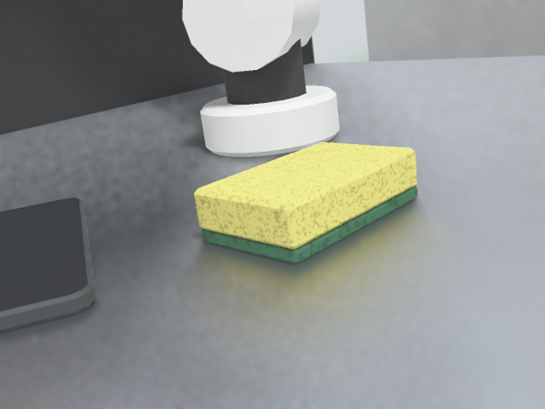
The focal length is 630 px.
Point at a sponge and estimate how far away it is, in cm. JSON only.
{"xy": [306, 198], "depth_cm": 26.3}
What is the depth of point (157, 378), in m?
0.19
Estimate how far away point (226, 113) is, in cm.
45.8
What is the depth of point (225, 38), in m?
0.45
